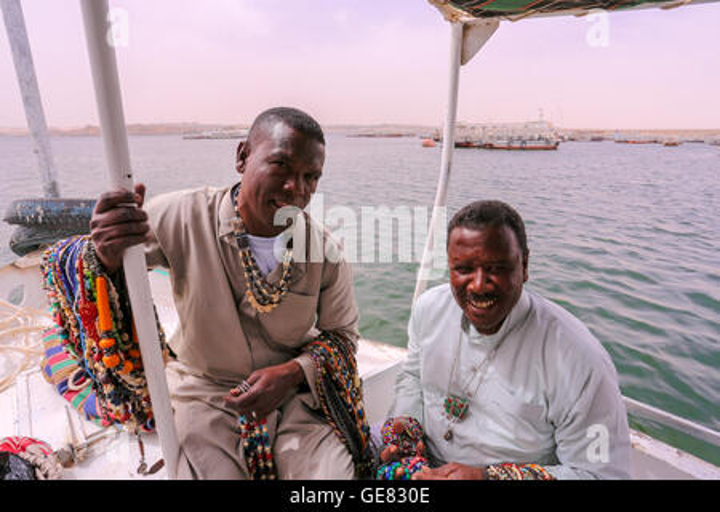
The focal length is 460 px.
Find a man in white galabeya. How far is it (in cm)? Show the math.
Location: (508, 368)
Opposite edges: (450, 224), (556, 477)
Size in pixels = √((556 − 450)² + (477 − 224)²) = 274 px
Physical size ≈ 49.8 cm
Depth = focal length × physical size / size in pixels = 460 × 49.8 / 274 = 83.6 cm
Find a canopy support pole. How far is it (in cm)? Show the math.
Location: (458, 58)
Opposite edges: (413, 301), (471, 23)
Size in pixels = √((471 − 413)² + (301 − 23)²) = 284 px
Physical size ≈ 77.9 cm
Depth = focal length × physical size / size in pixels = 460 × 77.9 / 284 = 126.2 cm
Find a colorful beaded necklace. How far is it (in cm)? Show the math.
Location: (252, 271)
Opposite edges: (232, 191), (274, 308)
Size in pixels = √((274 − 232)² + (308 − 191)²) = 124 px
Physical size ≈ 24.1 cm
Depth = focal length × physical size / size in pixels = 460 × 24.1 / 124 = 89.4 cm
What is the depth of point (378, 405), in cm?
141.3
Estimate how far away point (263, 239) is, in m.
0.92
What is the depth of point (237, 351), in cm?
91.8
